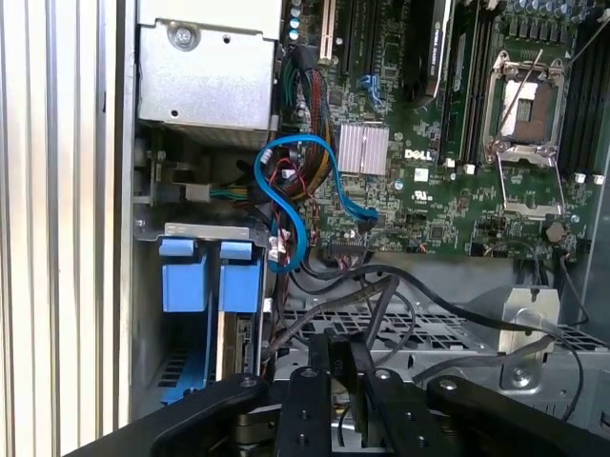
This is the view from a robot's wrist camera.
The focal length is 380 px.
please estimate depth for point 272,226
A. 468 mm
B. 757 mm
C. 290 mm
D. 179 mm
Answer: C. 290 mm
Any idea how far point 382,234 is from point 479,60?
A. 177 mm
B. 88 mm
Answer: A. 177 mm
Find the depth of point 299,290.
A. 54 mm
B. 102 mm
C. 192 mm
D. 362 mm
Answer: D. 362 mm
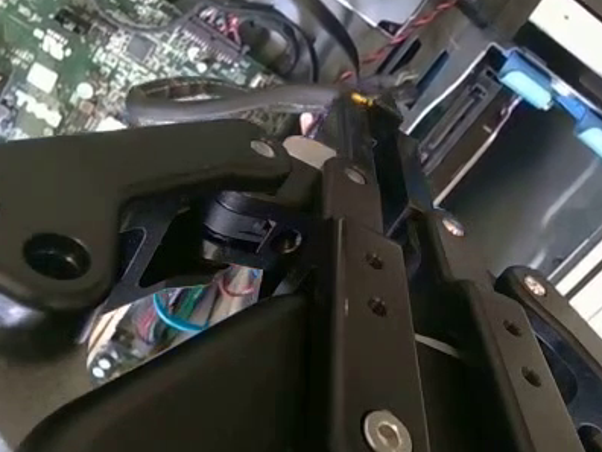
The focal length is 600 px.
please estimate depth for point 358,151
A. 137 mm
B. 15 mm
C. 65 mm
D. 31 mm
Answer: A. 137 mm
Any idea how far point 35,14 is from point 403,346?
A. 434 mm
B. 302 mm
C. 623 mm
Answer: B. 302 mm
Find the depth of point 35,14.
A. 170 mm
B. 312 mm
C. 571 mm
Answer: B. 312 mm
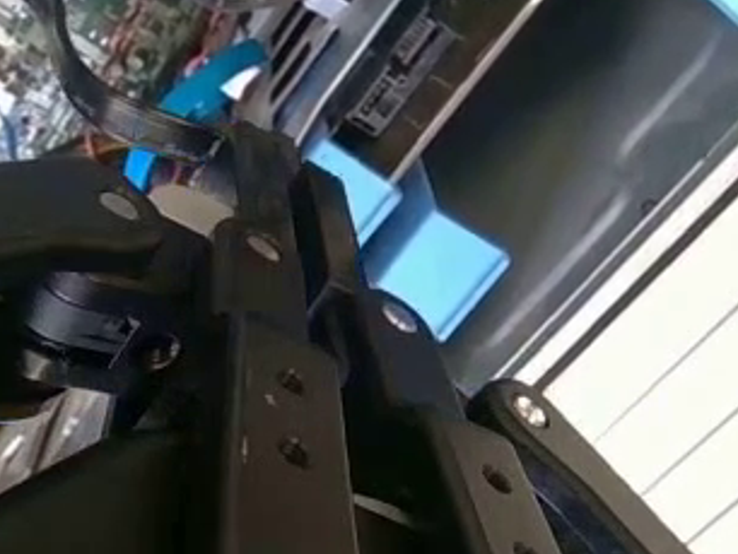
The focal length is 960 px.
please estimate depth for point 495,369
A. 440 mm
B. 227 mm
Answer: B. 227 mm
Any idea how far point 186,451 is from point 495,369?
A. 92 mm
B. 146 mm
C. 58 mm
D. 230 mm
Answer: B. 146 mm
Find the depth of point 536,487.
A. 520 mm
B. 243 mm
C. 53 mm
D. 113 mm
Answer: D. 113 mm
